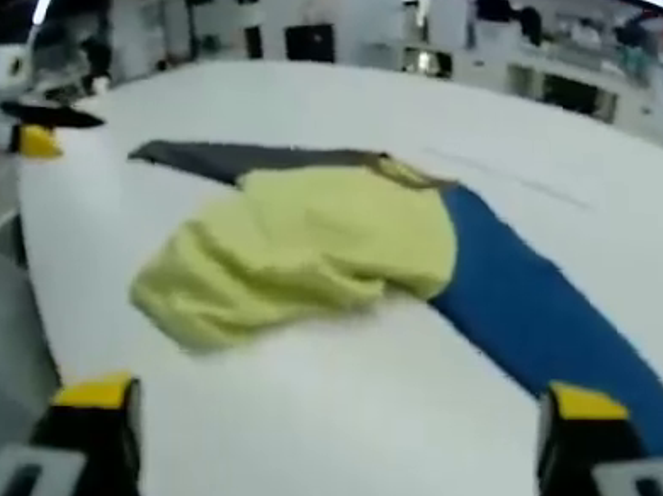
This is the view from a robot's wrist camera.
Query: Camera distance of the spot at (123, 70)? Tell me briefly.
Result: 4.381 m.
Query: Camera distance of the spot at (390, 364)? Tell me briefly.
Result: 0.244 m.
Query: Camera distance of the spot at (483, 495)? Tell me briefly.
Result: 0.159 m.
Query: Camera distance of the spot at (487, 153)? Tell me briefly.
Result: 0.551 m.
Query: Camera distance of the spot at (434, 325)? Tell me briefly.
Result: 0.272 m.
Query: Camera distance of the spot at (121, 175)? Tell me briefly.
Result: 0.522 m.
Query: Depth of the spot at (133, 415) from the viewer? Tell me briefly.
Result: It's roughly 0.088 m from the lens.
